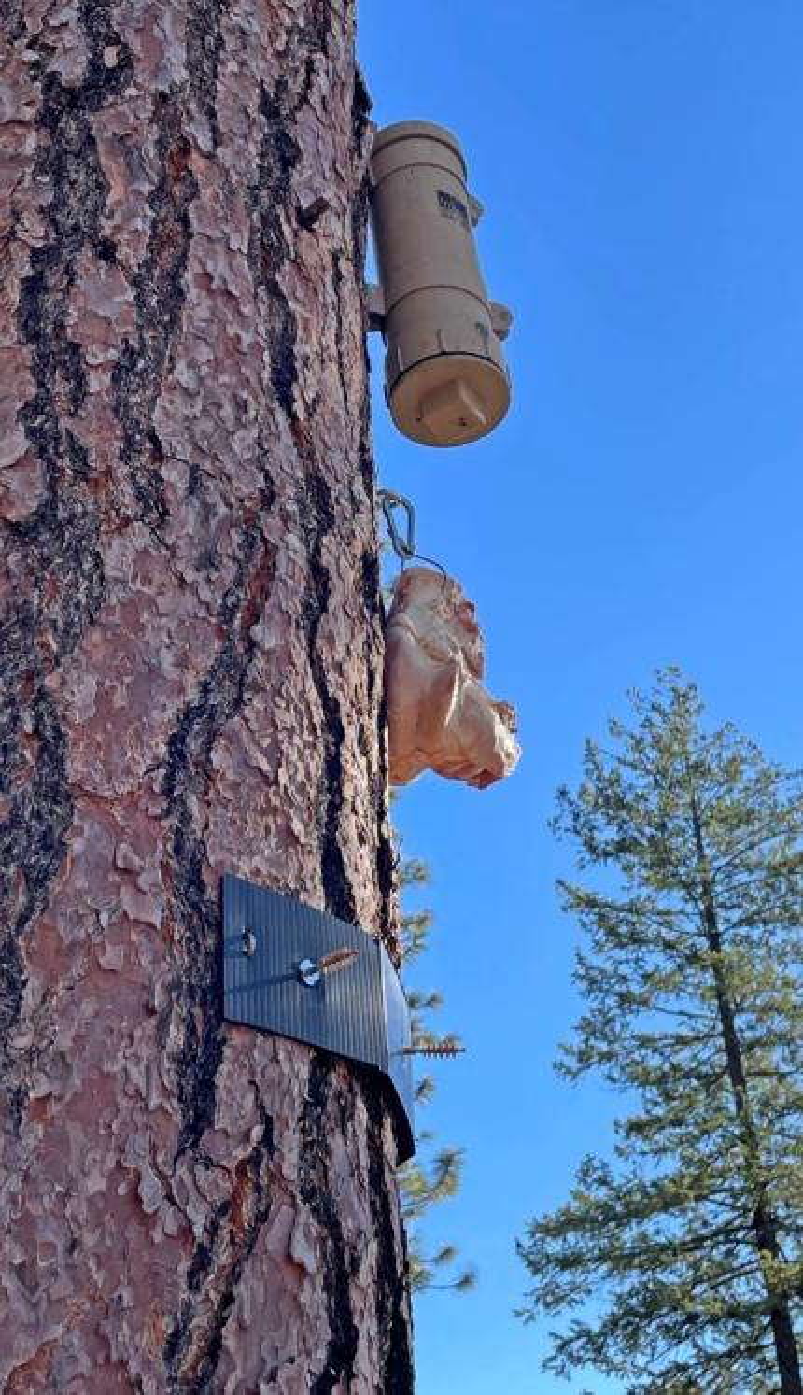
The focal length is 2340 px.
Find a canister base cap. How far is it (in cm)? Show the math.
Location: (450, 400)
Edge pixels: (391, 411), (508, 387)
Span in pixels = sqrt((508 - 391)^2 + (411 - 387)^2) = 119 px
True span ≈ 11.7 cm
Distance = focal length * true span / span in pixels = 2340 * 11.7 / 119 = 230.1 cm
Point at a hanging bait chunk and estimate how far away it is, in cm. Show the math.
Location: (441, 688)
Edge pixels: (413, 568), (467, 783)
Span in pixels = sqrt((467 - 413)^2 + (783 - 568)^2) = 222 px
True span ≈ 18.7 cm
Distance = focal length * true span / span in pixels = 2340 * 18.7 / 222 = 197.1 cm
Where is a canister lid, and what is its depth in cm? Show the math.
Location: (417, 135)
Edge pixels: (378, 131), (458, 142)
Span in pixels = sqrt((458 - 378)^2 + (142 - 131)^2) = 81 px
True span ≈ 8.1 cm
Distance = focal length * true span / span in pixels = 2340 * 8.1 / 81 = 234.0 cm
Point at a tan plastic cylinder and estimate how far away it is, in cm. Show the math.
Location: (432, 290)
Edge pixels: (409, 122), (454, 443)
Span in pixels = sqrt((454 - 409)^2 + (443 - 122)^2) = 324 px
True span ≈ 31.4 cm
Distance = focal length * true span / span in pixels = 2340 * 31.4 / 324 = 226.8 cm
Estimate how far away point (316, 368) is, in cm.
176.4
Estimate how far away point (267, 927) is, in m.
1.538
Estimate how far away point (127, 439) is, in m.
1.607
